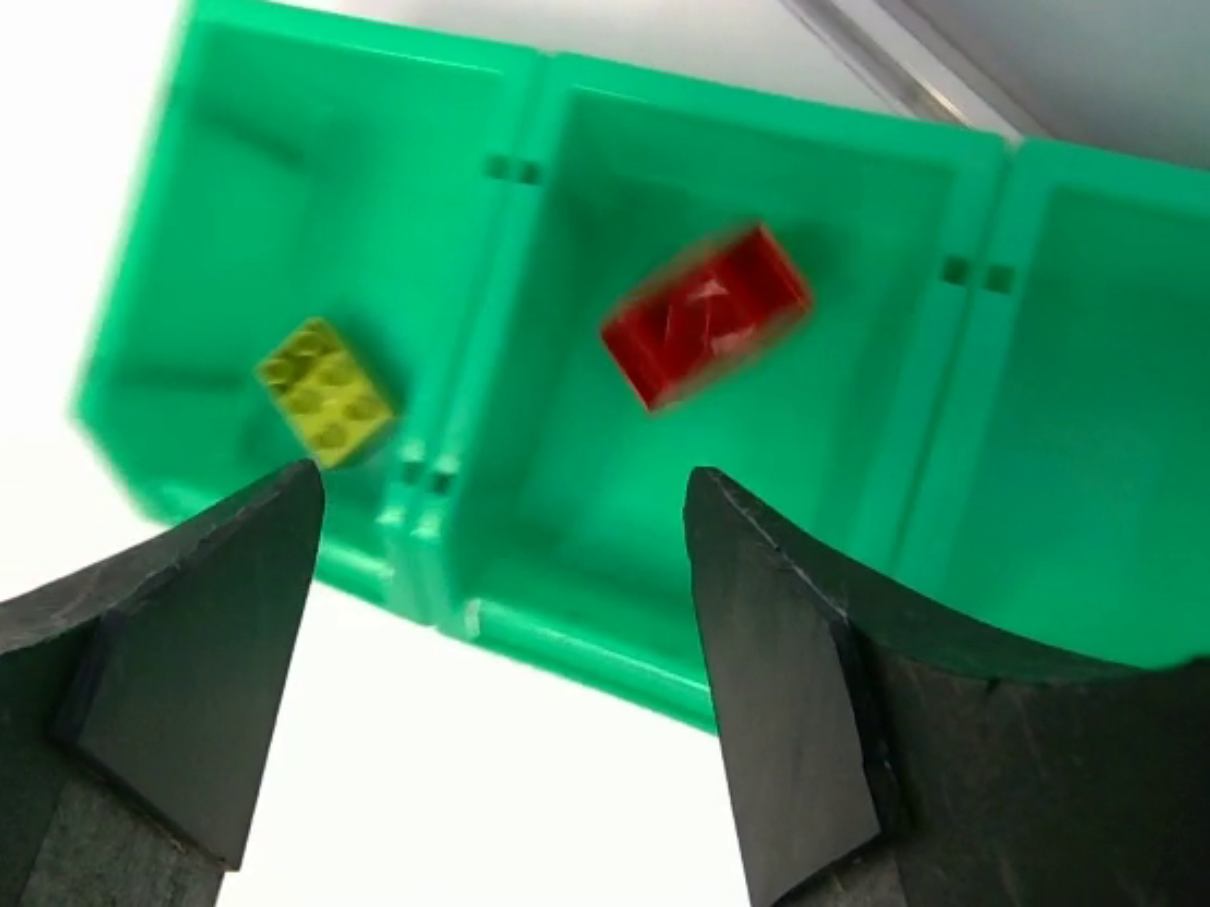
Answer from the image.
Which direction on screen, down or up, brings the green tray near (360, 40) to the red brick near (705, 315)? Answer: down
The red brick near (705, 315) stays where it is. Does the green tray near (360, 40) need to be moved left or right to reach it? Answer: right
The yellow brick near (330, 391) stays put; if you carried the red brick near (705, 315) there, would you move it right or left across the image? Answer: left
Does the red brick near (705, 315) measure more than 4.5 cm in width? Reply YES or NO. Answer: NO
